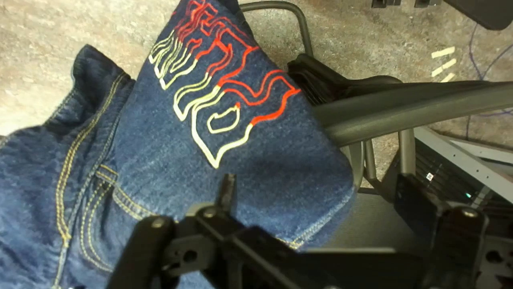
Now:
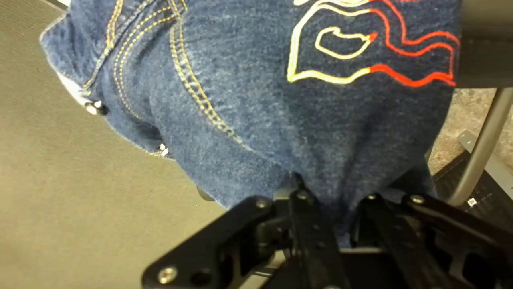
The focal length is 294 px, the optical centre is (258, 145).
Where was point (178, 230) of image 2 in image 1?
out of view
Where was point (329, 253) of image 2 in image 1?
on the gripper
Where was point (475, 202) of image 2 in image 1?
[432, 176]
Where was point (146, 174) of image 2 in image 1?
hidden
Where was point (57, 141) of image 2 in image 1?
hidden
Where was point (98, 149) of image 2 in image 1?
hidden
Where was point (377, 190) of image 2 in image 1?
out of view
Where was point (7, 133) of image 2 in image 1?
out of view
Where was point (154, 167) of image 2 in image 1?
hidden
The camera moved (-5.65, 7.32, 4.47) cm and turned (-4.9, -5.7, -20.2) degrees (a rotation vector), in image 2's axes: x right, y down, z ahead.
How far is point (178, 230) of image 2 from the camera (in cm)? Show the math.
Match in image 1: out of view, so can't triangulate
Estimated depth ≈ 175.5 cm
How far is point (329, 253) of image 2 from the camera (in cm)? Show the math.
Match in image 1: it moves with the camera, so can't triangulate
Estimated depth ≈ 8.4 cm
